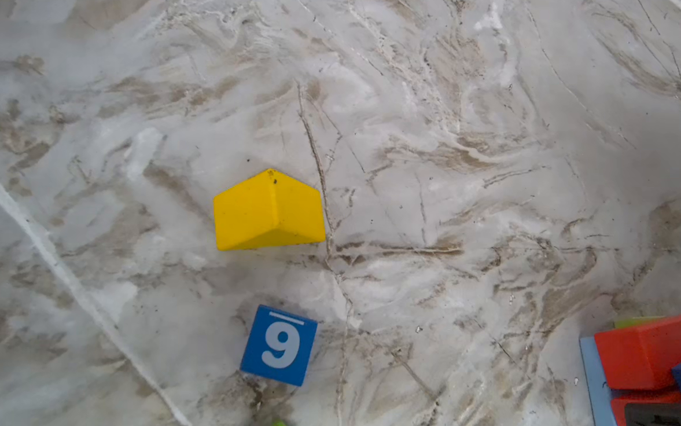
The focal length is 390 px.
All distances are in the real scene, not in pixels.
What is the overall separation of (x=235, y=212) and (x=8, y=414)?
0.124 meters

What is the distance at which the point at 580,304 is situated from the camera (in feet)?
0.785

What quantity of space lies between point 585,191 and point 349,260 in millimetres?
181

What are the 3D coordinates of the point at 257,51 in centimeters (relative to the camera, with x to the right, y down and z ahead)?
(-5.1, -9.1, 25.4)

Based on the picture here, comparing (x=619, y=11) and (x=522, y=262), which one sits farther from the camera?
(x=619, y=11)

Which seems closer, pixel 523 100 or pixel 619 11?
pixel 523 100

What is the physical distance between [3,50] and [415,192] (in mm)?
233

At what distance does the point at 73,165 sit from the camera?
0.208 m

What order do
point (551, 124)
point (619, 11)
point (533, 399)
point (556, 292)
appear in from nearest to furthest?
1. point (533, 399)
2. point (556, 292)
3. point (551, 124)
4. point (619, 11)

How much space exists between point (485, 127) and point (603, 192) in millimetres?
98

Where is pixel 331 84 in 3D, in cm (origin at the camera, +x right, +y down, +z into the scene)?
(-0.5, -7.4, 25.7)

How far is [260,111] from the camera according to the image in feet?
0.789

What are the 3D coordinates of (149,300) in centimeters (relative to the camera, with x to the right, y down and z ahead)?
(-9.3, 4.1, 19.2)

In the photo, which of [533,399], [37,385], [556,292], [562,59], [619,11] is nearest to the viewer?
[37,385]

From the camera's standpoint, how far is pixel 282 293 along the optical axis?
0.205 m

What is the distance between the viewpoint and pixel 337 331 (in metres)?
0.204

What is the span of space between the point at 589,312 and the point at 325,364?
0.173 meters

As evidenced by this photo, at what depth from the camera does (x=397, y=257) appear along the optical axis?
0.225 metres

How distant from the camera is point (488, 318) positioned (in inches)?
8.78

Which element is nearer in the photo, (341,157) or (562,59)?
(341,157)

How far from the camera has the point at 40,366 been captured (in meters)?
0.173

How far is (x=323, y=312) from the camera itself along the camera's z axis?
0.206m

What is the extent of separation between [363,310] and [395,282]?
25mm
